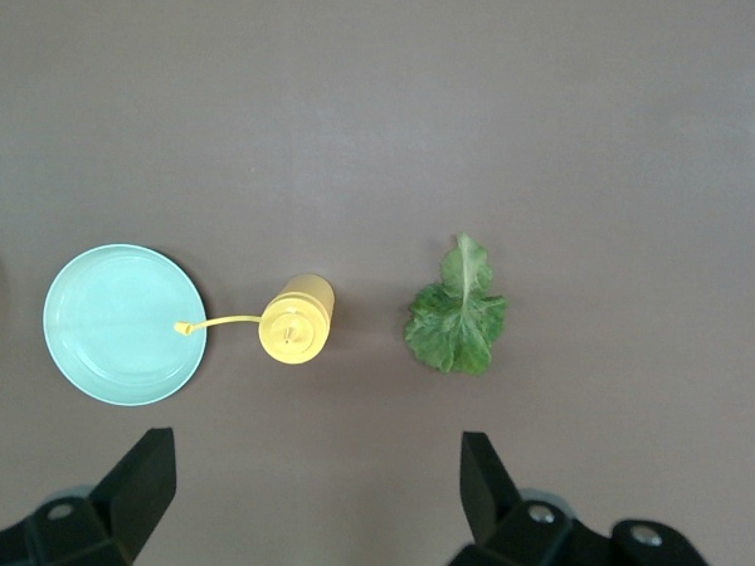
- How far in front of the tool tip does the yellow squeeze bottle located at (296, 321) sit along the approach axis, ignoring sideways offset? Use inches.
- 10.4 in
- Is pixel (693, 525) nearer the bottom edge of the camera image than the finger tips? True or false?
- true
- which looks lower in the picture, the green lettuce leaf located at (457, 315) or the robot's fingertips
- the robot's fingertips
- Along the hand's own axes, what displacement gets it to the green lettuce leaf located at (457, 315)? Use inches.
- 5.4 in right, 1.9 in down and 16.4 in forward
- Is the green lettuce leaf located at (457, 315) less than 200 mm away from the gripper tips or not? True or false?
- false
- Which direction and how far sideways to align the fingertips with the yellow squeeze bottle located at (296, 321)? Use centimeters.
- 3.8 cm left
